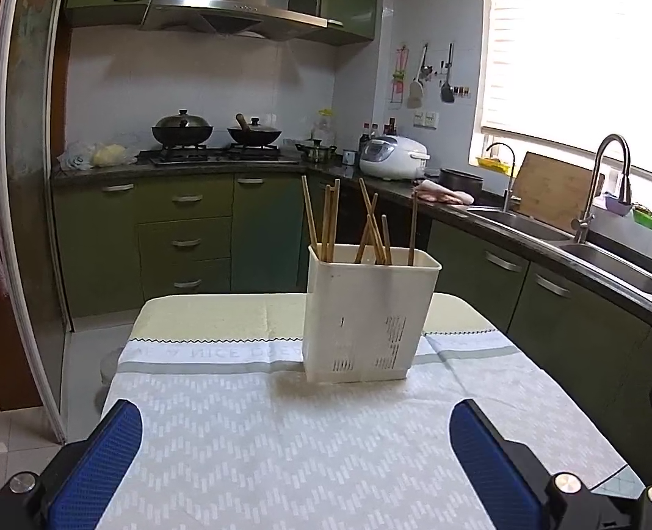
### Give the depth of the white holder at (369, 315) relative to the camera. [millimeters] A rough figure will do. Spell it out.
four hundred six millimetres

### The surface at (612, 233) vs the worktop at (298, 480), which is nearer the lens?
the worktop at (298, 480)

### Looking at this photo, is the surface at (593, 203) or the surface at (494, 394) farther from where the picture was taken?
the surface at (593, 203)

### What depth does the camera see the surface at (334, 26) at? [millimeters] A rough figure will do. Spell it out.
one thousand eight hundred fifty millimetres

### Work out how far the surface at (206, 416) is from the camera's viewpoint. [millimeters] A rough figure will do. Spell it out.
three hundred fifty-six millimetres

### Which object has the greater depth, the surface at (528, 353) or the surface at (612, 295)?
the surface at (528, 353)

